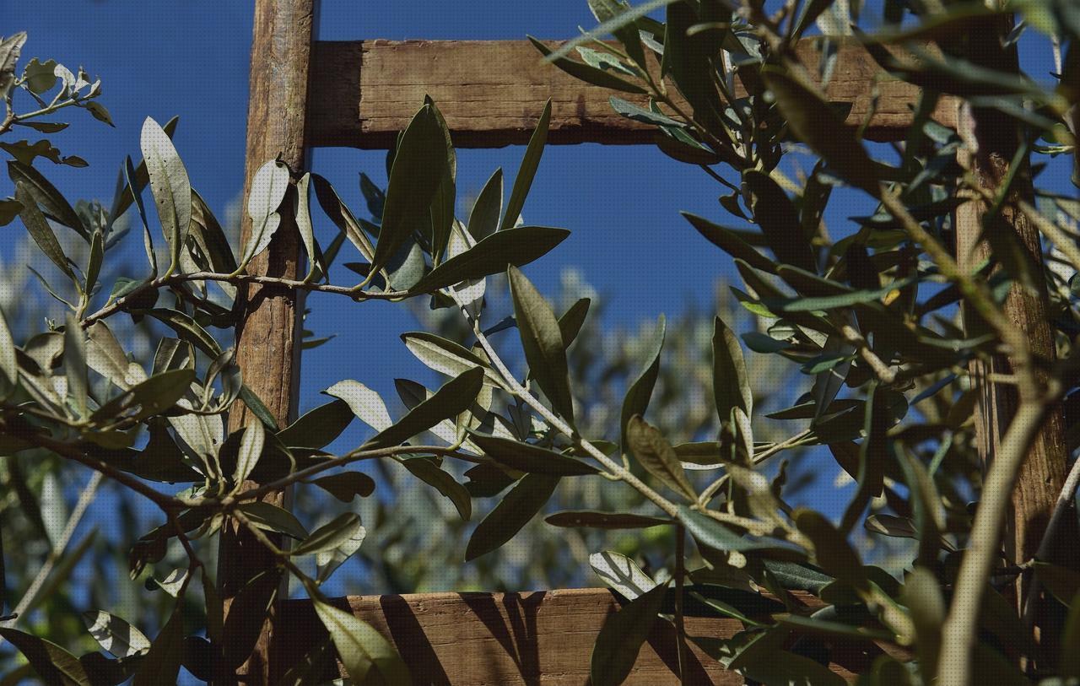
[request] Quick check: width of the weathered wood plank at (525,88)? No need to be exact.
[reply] 5 cm
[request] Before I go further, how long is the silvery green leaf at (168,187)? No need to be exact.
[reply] 6 cm
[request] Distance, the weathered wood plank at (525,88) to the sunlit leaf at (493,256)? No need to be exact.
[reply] 15 cm
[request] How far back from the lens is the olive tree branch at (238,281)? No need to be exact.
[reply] 61 cm
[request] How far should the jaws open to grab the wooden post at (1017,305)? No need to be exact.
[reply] 3 cm
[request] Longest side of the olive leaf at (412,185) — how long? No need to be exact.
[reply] 7 cm
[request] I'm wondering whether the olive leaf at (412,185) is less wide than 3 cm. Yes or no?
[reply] yes
